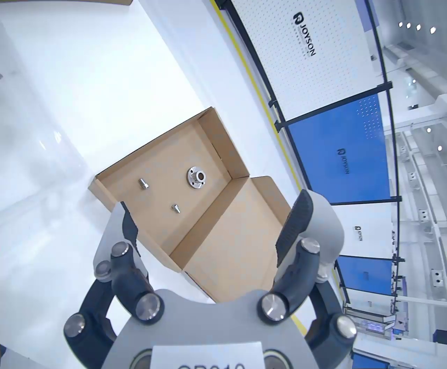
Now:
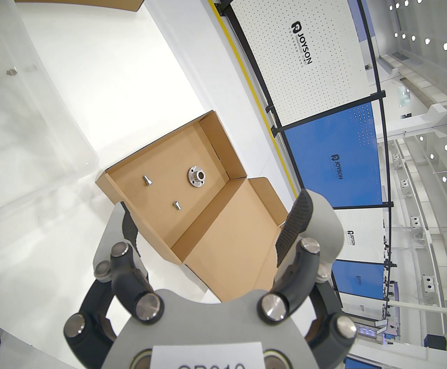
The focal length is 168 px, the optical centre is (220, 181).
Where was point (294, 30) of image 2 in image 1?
[296, 22]
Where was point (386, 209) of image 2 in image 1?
[394, 203]
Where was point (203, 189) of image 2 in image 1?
[203, 190]
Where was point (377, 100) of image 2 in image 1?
[384, 92]
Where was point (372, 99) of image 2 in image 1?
[379, 90]
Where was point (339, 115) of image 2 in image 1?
[345, 108]
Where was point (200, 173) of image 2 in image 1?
[200, 174]
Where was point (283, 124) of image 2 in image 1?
[286, 119]
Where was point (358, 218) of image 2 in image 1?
[365, 213]
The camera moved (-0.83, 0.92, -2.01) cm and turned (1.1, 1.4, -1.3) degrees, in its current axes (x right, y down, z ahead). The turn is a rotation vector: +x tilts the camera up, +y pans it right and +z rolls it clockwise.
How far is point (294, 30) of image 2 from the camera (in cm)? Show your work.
Same point in image 1: (296, 22)
Lens distortion: too large to triangulate
Depth by eye ≈ 134.9 cm
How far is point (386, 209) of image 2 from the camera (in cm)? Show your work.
Same point in image 1: (394, 203)
Lens distortion: too large to triangulate
Depth by eye ≈ 204.0 cm
